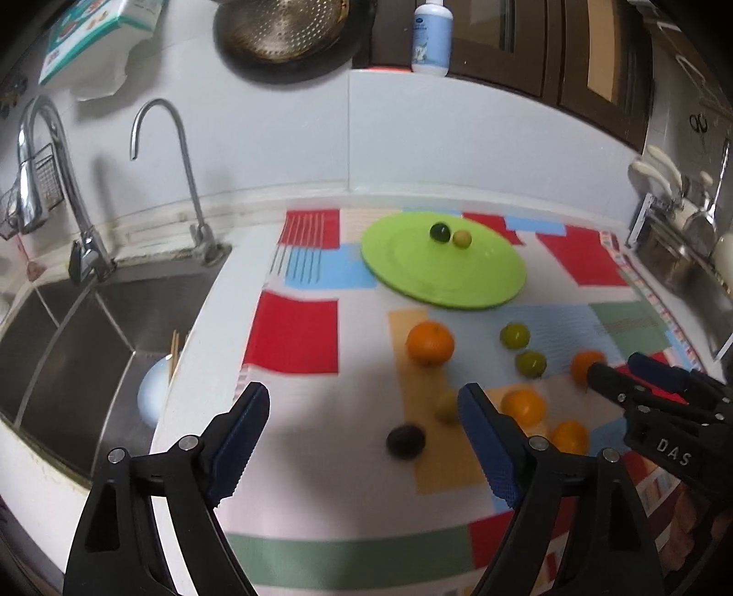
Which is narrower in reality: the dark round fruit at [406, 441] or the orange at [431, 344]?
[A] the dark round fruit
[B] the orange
A
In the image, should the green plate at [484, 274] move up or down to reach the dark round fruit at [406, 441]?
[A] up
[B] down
B
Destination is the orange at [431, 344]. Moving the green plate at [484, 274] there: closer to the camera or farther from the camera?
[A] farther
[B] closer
B
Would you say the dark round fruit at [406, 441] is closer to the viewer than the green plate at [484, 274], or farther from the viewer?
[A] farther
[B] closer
B
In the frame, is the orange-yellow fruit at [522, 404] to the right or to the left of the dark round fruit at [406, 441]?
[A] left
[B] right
B
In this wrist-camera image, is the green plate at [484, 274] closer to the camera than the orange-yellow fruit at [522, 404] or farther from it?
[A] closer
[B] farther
B
